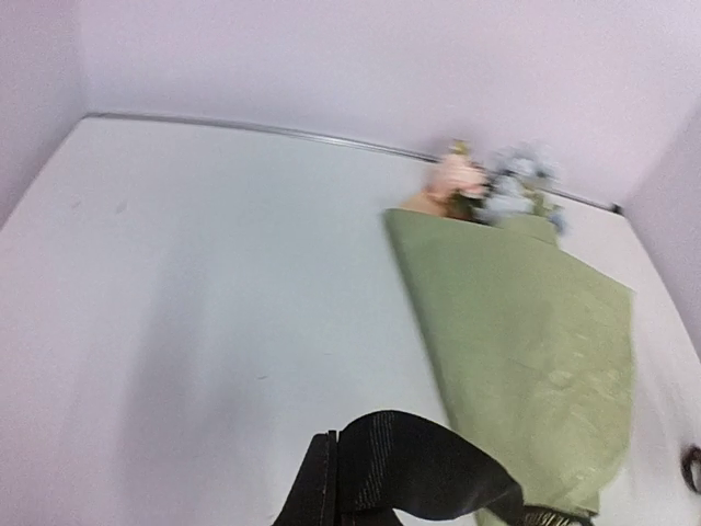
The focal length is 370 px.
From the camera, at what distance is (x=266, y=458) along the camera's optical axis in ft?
0.853

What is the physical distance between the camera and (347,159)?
532 mm

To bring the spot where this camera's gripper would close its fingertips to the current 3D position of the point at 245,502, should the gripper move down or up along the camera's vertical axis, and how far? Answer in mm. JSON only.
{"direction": "down", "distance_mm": 134}

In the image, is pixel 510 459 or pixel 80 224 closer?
pixel 510 459

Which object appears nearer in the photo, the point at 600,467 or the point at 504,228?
the point at 600,467

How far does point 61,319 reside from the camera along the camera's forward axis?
0.924 feet

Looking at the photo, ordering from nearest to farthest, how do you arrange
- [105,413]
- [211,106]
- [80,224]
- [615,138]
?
[105,413]
[80,224]
[211,106]
[615,138]

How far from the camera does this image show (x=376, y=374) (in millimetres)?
330

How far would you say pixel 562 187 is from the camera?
692mm

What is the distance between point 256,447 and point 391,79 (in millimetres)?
502

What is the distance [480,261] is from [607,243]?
41.3cm

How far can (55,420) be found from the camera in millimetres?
226

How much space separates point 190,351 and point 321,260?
0.168 m

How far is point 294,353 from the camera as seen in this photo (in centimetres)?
32.5

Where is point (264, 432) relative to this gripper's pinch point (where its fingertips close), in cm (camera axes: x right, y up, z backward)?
(-6.2, -9.0, -18.0)

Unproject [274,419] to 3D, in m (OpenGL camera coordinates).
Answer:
(-0.055, -0.133, -0.283)

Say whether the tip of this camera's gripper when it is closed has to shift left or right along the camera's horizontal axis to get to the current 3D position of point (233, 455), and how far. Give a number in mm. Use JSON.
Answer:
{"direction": "left", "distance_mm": 84}

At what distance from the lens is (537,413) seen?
285mm

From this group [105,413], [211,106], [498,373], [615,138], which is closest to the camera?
[105,413]

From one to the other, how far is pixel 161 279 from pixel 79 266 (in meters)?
0.096

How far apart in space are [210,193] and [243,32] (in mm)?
234

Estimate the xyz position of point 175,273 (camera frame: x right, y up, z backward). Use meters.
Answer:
(-0.164, -0.017, -0.346)

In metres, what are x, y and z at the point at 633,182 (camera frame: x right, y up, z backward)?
(0.690, 0.174, -0.682)

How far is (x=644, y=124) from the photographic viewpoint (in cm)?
55.2

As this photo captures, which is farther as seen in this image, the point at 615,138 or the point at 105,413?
the point at 615,138

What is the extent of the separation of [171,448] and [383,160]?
1.539ft

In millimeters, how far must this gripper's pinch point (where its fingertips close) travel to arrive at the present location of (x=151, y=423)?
235
